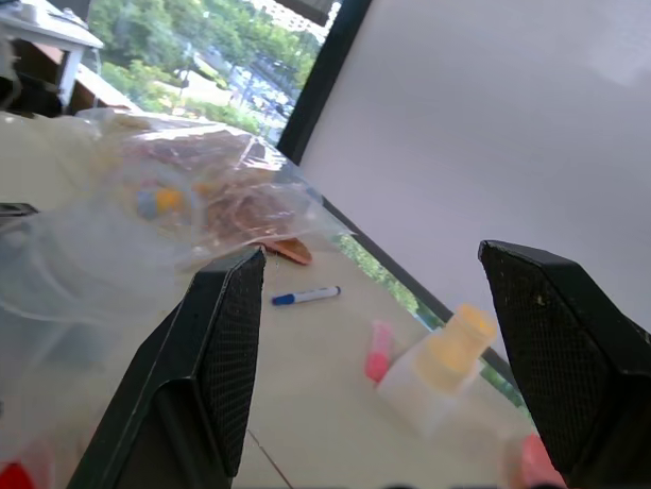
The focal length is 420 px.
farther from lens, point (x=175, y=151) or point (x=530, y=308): point (x=175, y=151)
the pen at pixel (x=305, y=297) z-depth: 564 millimetres
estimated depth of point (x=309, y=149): 921 millimetres
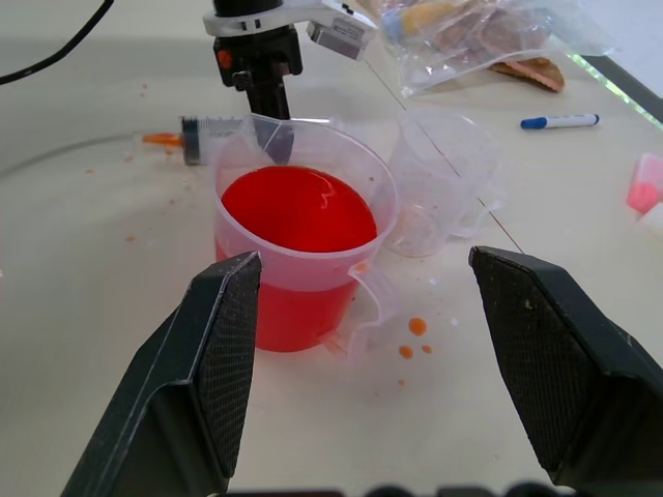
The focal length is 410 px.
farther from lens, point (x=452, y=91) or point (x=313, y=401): point (x=452, y=91)
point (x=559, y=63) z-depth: 610 millimetres
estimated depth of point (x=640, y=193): 442 millimetres
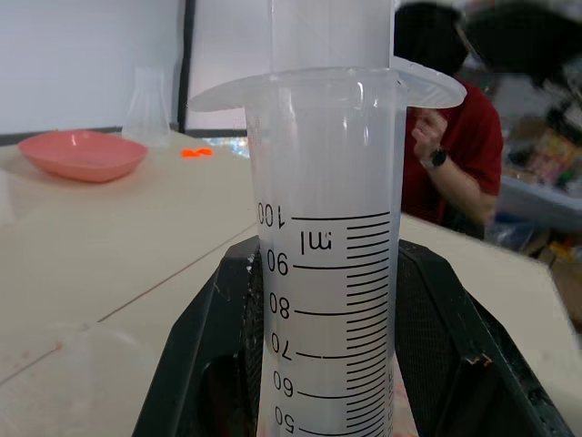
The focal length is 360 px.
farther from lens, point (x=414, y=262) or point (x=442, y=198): point (x=442, y=198)
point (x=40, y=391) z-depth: 208 millimetres
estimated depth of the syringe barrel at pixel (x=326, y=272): 76 millimetres
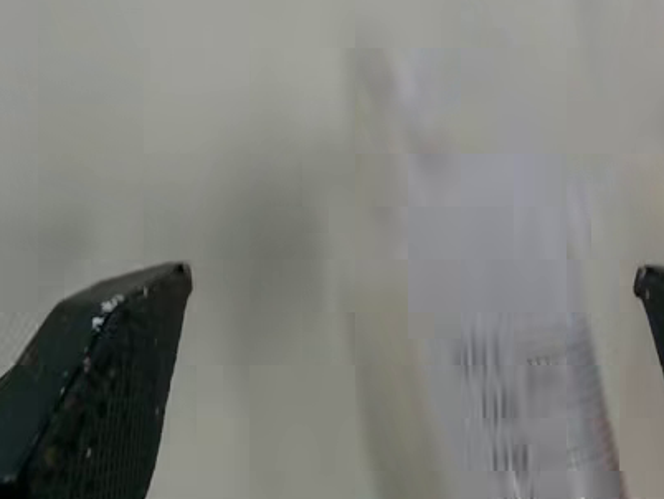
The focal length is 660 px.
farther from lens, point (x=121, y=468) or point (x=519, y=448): point (x=519, y=448)
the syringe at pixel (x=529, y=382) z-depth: 127 millimetres
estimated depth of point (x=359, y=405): 121 millimetres
